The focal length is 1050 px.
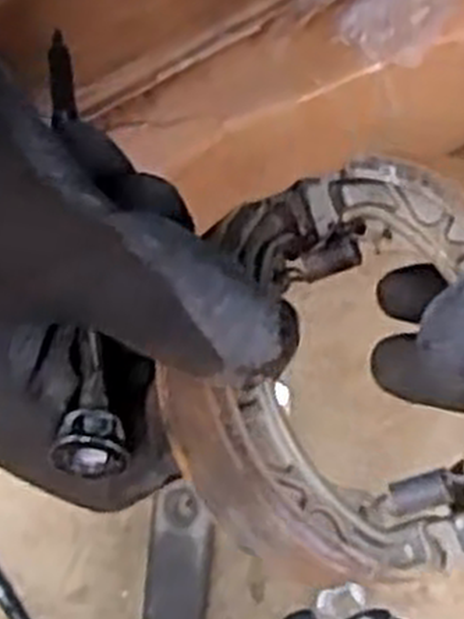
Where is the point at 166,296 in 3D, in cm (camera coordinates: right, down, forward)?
(-1.3, -0.3, 21.4)

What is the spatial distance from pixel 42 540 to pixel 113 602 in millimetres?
52

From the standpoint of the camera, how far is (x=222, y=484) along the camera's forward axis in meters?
0.23

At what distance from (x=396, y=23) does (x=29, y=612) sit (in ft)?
1.22

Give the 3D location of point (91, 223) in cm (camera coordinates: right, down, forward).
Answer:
(-2.9, -1.8, 21.4)

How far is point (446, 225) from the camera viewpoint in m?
0.24

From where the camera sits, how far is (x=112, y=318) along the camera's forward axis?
216mm

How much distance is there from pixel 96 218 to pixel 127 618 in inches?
16.46

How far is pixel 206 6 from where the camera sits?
410mm

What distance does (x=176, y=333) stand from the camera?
0.22 m

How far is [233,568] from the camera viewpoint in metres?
0.60

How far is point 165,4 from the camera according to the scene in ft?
1.35

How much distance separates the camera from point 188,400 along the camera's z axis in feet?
0.78

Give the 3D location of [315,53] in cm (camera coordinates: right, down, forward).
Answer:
(3.4, -10.5, 42.3)

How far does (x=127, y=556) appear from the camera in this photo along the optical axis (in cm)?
59.1
